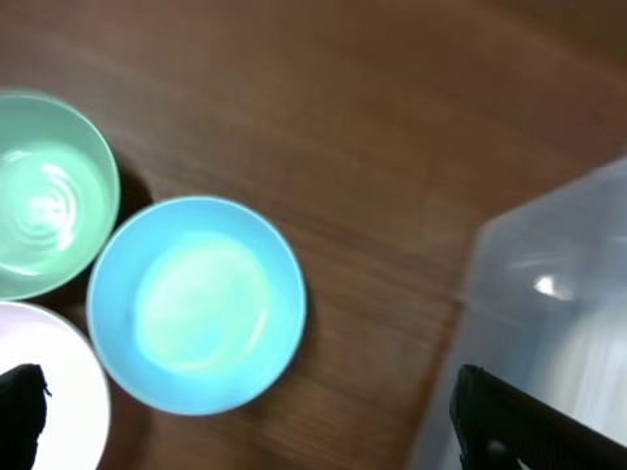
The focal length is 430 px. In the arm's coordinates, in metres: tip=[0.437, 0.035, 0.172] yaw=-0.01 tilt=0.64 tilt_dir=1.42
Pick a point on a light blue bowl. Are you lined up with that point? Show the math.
Light blue bowl: at (196, 291)
Going straight down, the gripper lands at: (220, 338)
Error right in the picture ≈ -0.016 m
Error up in the picture ≈ 0.030 m
Picture right, in the arm's axes = (cos(yaw), sin(yaw)) = (cos(-0.01), sin(-0.01)) = (1.000, -0.010)
Picture up, in the arm's axes = (-sin(yaw), cos(yaw)) = (0.010, 1.000)
Move = error right × picture right + error up × picture up = -0.016 × (1.000, -0.010) + 0.030 × (0.010, 1.000) = (-0.016, 0.030) m
Goal = tip + move = (0.437, 0.035) + (-0.016, 0.030) = (0.421, 0.065) m
Length of the move = √((-0.016)² + 0.030²) = 0.034 m
Lined up (within 0.02 m)? 0.034 ≥ 0.02, so no
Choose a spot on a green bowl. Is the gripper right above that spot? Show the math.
Green bowl: at (5, 188)
Going straight down, the gripper lands at: (220, 338)
Error right in the picture ≈ -0.144 m
Error up in the picture ≈ 0.097 m
Picture right, in the arm's axes = (cos(yaw), sin(yaw)) = (cos(-0.01), sin(-0.01)) = (1.000, -0.010)
Picture up, in the arm's axes = (-sin(yaw), cos(yaw)) = (0.010, 1.000)
Move = error right × picture right + error up × picture up = -0.144 × (1.000, -0.010) + 0.097 × (0.010, 1.000) = (-0.143, 0.098) m
Goal = tip + move = (0.437, 0.035) + (-0.143, 0.098) = (0.294, 0.133) m
Length of the move = √((-0.143)² + 0.098²) = 0.173 m
Lined up (within 0.02 m)? 0.173 ≥ 0.02, so no
